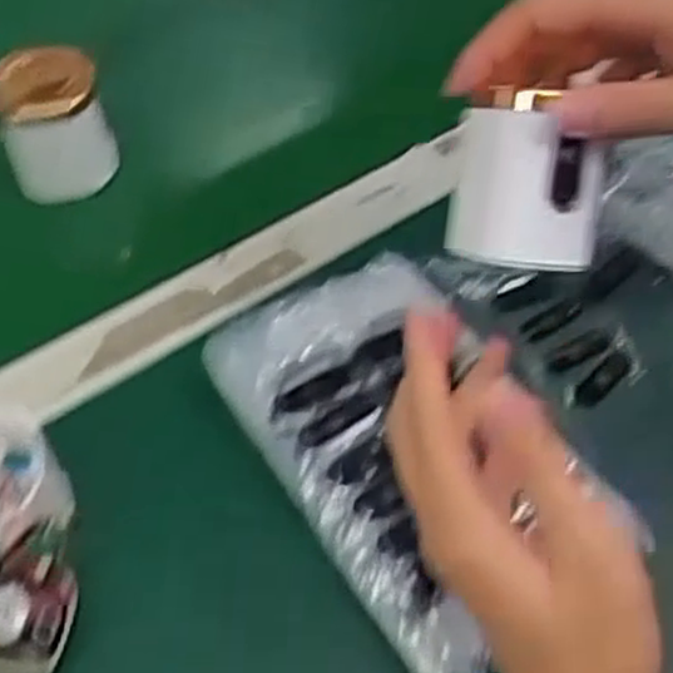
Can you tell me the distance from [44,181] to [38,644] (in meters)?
0.281

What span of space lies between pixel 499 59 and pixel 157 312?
25.5 centimetres

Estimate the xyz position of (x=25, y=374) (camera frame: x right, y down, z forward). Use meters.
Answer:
(-0.166, 0.020, 0.561)

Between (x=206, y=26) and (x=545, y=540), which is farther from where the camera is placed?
(x=206, y=26)

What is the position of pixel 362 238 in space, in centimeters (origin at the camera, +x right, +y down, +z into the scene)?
(1.6, -6.0, 61.1)

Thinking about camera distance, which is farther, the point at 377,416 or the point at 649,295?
the point at 649,295

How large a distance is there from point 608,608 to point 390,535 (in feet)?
0.486

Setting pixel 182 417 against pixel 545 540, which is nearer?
pixel 545 540

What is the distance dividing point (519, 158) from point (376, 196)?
22.3 centimetres

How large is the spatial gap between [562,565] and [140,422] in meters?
0.295

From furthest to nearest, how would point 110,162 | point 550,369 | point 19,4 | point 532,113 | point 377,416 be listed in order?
point 19,4, point 110,162, point 550,369, point 377,416, point 532,113

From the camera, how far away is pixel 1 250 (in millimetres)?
785

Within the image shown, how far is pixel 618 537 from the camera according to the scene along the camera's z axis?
34.7 centimetres

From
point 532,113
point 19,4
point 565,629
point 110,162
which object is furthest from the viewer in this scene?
point 19,4

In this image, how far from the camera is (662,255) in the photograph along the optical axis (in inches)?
22.40

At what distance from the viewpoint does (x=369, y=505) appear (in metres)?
0.485

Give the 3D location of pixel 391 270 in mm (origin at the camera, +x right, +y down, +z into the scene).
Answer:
(31, -37, 561)

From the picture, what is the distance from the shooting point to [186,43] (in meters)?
0.820

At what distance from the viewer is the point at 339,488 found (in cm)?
48.5

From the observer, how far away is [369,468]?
0.489 meters

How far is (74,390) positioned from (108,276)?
293 mm

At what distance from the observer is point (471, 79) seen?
0.426m

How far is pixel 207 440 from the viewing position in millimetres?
618
